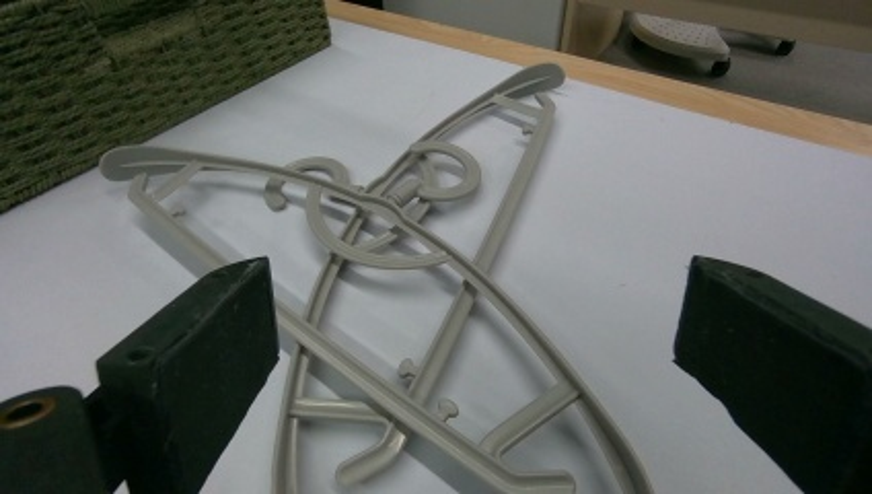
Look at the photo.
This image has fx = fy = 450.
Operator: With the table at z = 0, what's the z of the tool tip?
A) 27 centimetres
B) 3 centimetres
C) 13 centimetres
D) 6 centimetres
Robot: C) 13 centimetres
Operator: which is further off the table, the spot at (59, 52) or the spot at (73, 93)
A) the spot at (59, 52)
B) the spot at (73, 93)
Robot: A) the spot at (59, 52)
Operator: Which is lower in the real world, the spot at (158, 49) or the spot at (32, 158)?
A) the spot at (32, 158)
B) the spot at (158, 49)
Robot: A) the spot at (32, 158)
